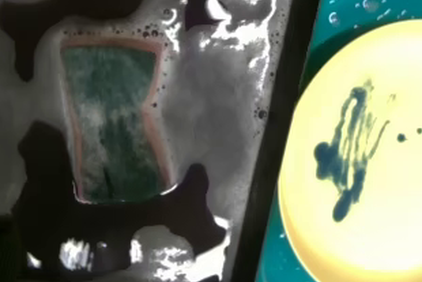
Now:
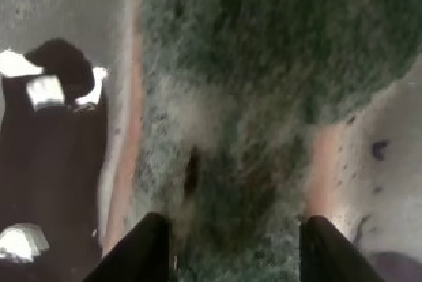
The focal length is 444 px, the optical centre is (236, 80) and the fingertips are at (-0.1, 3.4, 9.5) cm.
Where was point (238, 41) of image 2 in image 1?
[99, 84]
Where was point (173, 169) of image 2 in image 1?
[94, 137]
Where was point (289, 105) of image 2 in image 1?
[123, 100]
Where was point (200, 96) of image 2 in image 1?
[95, 107]
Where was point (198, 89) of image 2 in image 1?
[93, 104]
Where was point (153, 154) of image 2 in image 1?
[86, 135]
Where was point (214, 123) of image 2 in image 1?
[102, 115]
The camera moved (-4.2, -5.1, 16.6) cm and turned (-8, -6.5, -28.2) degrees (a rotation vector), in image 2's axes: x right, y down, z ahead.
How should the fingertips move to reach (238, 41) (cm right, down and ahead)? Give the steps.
In image 1: (99, 84)
Lens distortion: small
Corrected for the turn = (99, 84) rotated by (8, 6.5, 28.2) degrees = (178, -28)
Parallax in y = -28 - 41 = -69 px
Pixels from centre = -28 - 80 = -108 px
Depth = (focal length * move down - pixels from centre * move ahead) / parallax = (444 * (-5.1) - (-108) * 16.6) / (-69) = (-2264.4 - (-1792.8)) / (-69) = -471.6 / (-69) = 6.8 cm
Right of the camera = (x - centre x) * depth / focal length = (238 - 236) * 6.8 / 444 = 0.0 cm
Down from the camera = (y - centre y) * depth / focal length = (41 - 80) * 6.8 / 444 = -0.6 cm
From the fingertips = (right, down, depth) - fingertips = (0.0, -0.6, 6.8) - (-0.1, 3.4, 9.5) = (0.1, -4.0, -2.7) cm
Between the fingers? no
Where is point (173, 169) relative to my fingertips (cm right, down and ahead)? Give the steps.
In image 1: (94, 137)
Lens distortion: small
Corrected for the turn = (94, 137) rotated by (8, 6.5, 28.2) degrees = (151, 17)
Parallax in y = 17 - 169 = -152 px
Pixels from centre = 17 - 80 = -63 px
Depth = (focal length * move down - pixels from centre * move ahead) / parallax = (444 * (-5.1) - (-63) * 16.6) / (-152) = (-2264.4 - (-1045.8)) / (-152) = -1218.6 / (-152) = 8.0 cm
Right of the camera = (x - centre x) * depth / focal length = (173 - 236) * 8.0 / 444 = -1.1 cm
Down from the camera = (y - centre y) * depth / focal length = (169 - 80) * 8.0 / 444 = 1.6 cm
From the fingertips = (right, down, depth) - fingertips = (-1.1, 1.6, 8.0) - (-0.1, 3.4, 9.5) = (-1.0, -1.8, -1.5) cm
Between the fingers? no
